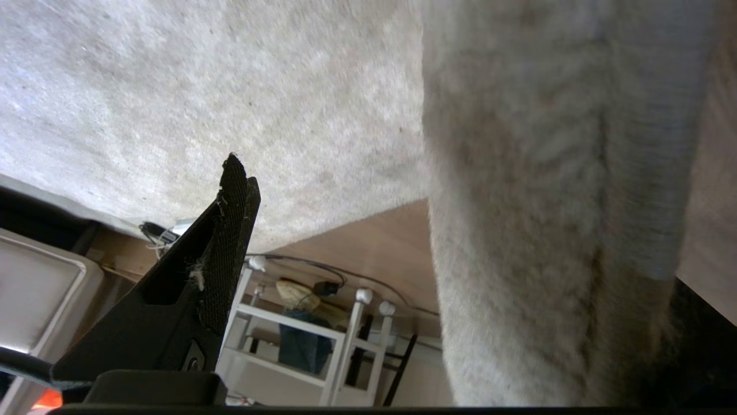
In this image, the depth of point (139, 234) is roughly 107.6 centimetres.
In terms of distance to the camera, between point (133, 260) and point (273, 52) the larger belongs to point (133, 260).
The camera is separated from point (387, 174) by 47.4 centimetres.
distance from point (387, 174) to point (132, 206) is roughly 75.4 centimetres
